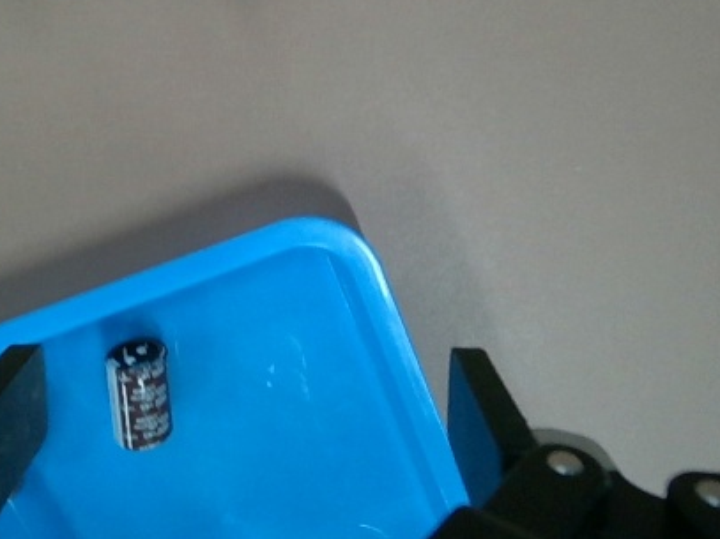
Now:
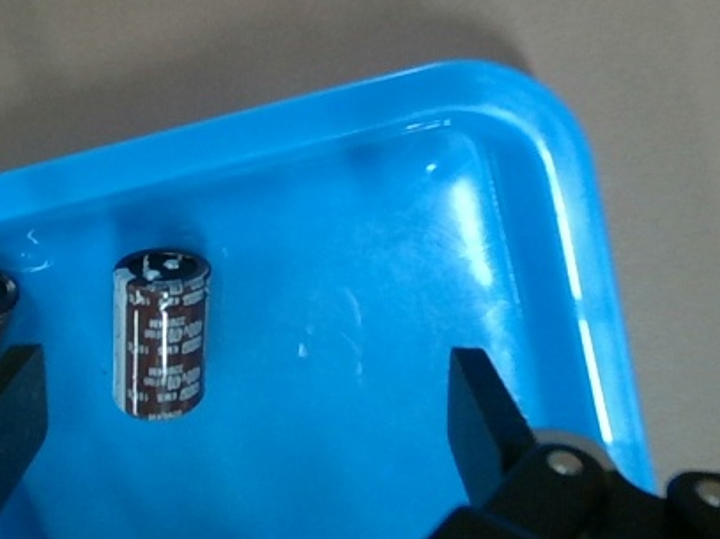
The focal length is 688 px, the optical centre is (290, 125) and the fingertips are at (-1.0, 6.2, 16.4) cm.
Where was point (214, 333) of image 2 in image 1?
[175, 390]
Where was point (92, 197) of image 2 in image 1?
[85, 322]
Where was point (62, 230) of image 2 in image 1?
[65, 340]
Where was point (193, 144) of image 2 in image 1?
[147, 286]
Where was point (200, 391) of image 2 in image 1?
[170, 427]
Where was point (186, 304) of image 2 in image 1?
[154, 376]
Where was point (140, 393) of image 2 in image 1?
[132, 435]
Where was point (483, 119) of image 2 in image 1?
[323, 247]
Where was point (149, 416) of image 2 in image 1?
[140, 448]
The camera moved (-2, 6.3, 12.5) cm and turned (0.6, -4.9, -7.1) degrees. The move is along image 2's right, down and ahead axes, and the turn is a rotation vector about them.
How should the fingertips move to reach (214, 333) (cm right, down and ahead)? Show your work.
In image 1: (175, 390)
Lens distortion: small
Corrected for the turn = (175, 390) rotated by (-0.6, 4.9, 7.1) degrees = (202, 382)
Shift in y = 382 − 333 = 49 px
Pixels from centre = 382 − 125 = 257 px
Depth = (focal length × move down − pixels from centre × move ahead) / shift = (688 × 6.3 − 257 × 12.5) / 49 = (4334.4 − 3212.5) / 49 = 1121.9 / 49 = 22.9 cm
Right of the camera = (x − centre x) × depth / focal length = (214 − 290) × 22.9 / 688 = -2.5 cm
Down from the camera = (y − centre y) × depth / focal length = (333 − 125) × 22.9 / 688 = 6.9 cm
Offset = (right, down, depth) − fingertips = (-2.5, 6.9, 22.9) − (-1.0, 6.2, 16.4) = (-1.5, 0.7, 6.5) cm
Would the fingertips close on that exact spot? no
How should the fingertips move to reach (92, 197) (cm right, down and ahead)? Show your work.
In image 1: (85, 322)
Lens distortion: small
Corrected for the turn = (85, 322) rotated by (-0.6, 4.9, 7.1) degrees = (124, 302)
Shift in y = 302 − 197 = 105 px
Pixels from centre = 302 − 125 = 177 px
Depth = (focal length × move down − pixels from centre × move ahead) / shift = (688 × 6.3 − 177 × 12.5) / 105 = (4334.4 − 2212.5) / 105 = 2121.9 / 105 = 20.2 cm
Right of the camera = (x − centre x) × depth / focal length = (92 − 290) × 20.2 / 688 = -5.8 cm
Down from the camera = (y − centre y) × depth / focal length = (197 − 125) × 20.2 / 688 = 2.1 cm
Offset = (right, down, depth) − fingertips = (-5.8, 2.1, 20.2) − (-1.0, 6.2, 16.4) = (-4.8, -4.1, 3.8) cm
Would the fingertips close on that exact spot? no
